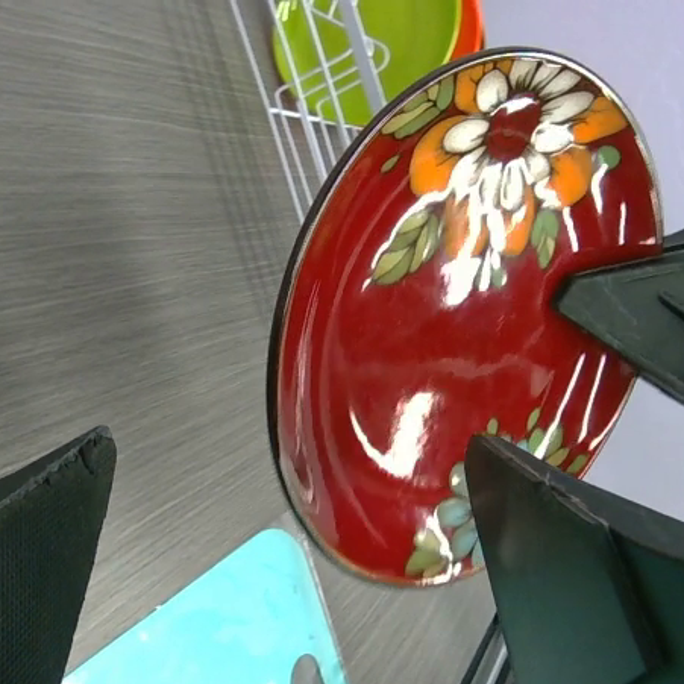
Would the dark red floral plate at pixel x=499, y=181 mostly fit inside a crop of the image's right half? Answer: yes
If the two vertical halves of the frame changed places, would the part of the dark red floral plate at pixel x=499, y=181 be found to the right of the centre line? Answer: no
